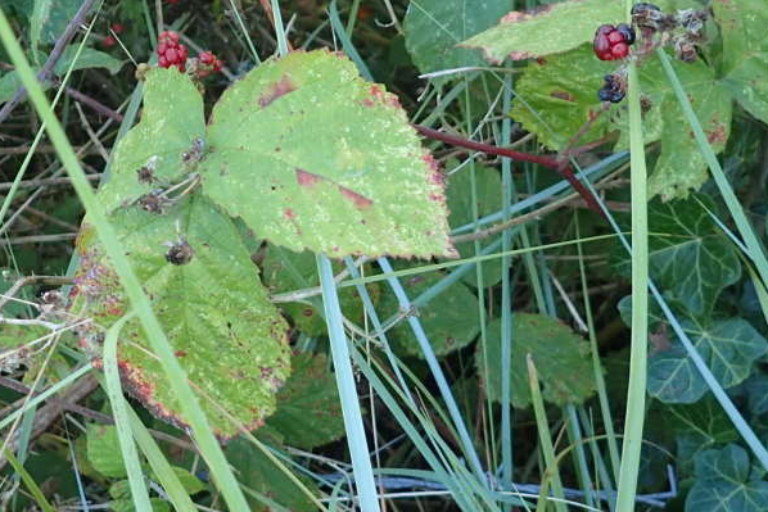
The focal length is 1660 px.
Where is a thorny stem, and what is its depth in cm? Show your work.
Location: (520, 155)
Endpoints: (414, 123), (604, 205)
Size in pixels = sqrt((604 - 414)^2 + (205 - 123)^2) = 207 px
Real size ≈ 5.9 cm
Depth = focal length * real size / size in pixels = 1660 * 5.9 / 207 = 47.3 cm
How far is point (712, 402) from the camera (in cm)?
50.3
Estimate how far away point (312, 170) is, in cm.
40.0
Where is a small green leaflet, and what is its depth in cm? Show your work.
Location: (322, 162)
Endpoints: (221, 100), (452, 248)
Size in pixels = sqrt((452 - 221)^2 + (248 - 100)^2) = 274 px
Real size ≈ 6.6 cm
Depth = focal length * real size / size in pixels = 1660 * 6.6 / 274 = 40.0 cm
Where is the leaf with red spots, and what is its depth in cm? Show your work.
Location: (181, 273)
Endpoints: (148, 76), (221, 436)
Size in pixels = sqrt((221 - 148)^2 + (436 - 76)^2) = 367 px
Real size ≈ 9.3 cm
Depth = focal length * real size / size in pixels = 1660 * 9.3 / 367 = 42.1 cm
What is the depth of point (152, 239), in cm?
41.7
